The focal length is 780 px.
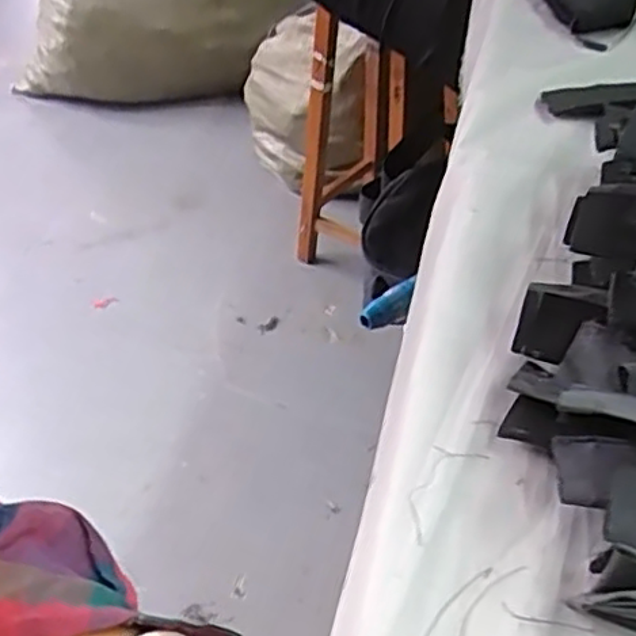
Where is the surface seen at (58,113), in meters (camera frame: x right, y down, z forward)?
(-0.792, -0.622, 2.467)

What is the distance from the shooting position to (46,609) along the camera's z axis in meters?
0.256

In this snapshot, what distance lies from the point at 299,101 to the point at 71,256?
0.651 meters

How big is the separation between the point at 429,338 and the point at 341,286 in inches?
49.14

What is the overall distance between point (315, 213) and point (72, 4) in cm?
109.9

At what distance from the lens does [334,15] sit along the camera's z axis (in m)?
1.387

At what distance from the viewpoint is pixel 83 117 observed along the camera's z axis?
2.429m

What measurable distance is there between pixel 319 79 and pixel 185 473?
79.3 centimetres

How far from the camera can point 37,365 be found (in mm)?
1710

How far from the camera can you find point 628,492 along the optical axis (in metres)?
0.354

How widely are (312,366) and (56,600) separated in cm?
130.0

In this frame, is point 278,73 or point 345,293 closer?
point 345,293

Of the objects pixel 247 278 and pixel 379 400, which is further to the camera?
pixel 247 278

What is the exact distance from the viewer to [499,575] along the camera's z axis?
0.357 meters

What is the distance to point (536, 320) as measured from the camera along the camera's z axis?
444 millimetres

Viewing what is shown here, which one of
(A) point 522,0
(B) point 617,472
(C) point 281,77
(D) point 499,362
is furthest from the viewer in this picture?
(C) point 281,77

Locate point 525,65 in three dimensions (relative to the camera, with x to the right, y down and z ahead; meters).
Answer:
(0.201, -0.243, 0.780)

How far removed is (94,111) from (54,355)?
3.316 ft

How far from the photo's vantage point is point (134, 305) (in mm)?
1715

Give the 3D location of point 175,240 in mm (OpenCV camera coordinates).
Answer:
(-349, -187, 1947)

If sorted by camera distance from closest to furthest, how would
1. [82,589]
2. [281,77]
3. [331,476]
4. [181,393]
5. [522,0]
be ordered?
[82,589]
[522,0]
[331,476]
[181,393]
[281,77]

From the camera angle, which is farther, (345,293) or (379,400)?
(345,293)

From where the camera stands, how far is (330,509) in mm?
1284
